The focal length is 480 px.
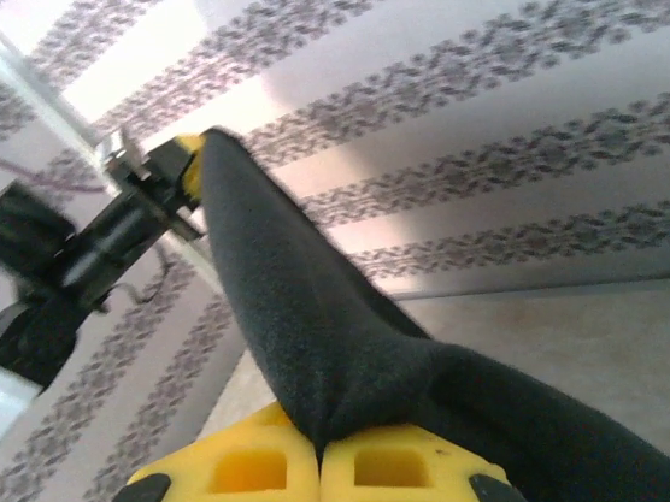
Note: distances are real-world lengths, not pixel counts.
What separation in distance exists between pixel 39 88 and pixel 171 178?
50.6 cm

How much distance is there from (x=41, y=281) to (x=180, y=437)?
23.64 inches

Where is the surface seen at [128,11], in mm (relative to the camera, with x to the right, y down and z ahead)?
(-272, -315, 604)

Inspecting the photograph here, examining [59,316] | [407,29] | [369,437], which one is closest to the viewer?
[369,437]

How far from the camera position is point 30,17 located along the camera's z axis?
2.186 ft

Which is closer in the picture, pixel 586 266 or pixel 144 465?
pixel 586 266

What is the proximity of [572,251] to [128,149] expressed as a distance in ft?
1.828

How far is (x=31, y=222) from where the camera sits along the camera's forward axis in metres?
0.400

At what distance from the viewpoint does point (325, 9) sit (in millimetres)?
512

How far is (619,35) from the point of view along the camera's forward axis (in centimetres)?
43.1

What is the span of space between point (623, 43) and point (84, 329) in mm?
850

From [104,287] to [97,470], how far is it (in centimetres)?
51.3

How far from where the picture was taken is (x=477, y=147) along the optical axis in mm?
572

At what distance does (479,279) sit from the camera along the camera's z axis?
0.742 meters

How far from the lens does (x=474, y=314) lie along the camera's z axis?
0.713 meters

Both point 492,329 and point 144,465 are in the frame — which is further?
point 144,465

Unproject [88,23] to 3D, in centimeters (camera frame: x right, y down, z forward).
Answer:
(-34.5, -31.9, 64.2)

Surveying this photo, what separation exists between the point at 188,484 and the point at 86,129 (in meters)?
0.899

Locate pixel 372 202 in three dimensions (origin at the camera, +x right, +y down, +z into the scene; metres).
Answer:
(0.056, -0.072, 0.706)

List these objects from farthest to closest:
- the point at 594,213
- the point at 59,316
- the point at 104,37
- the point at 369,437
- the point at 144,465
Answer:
1. the point at 144,465
2. the point at 104,37
3. the point at 594,213
4. the point at 59,316
5. the point at 369,437

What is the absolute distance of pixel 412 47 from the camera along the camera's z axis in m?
0.510

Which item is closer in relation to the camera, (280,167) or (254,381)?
(280,167)

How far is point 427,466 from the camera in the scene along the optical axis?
67 millimetres
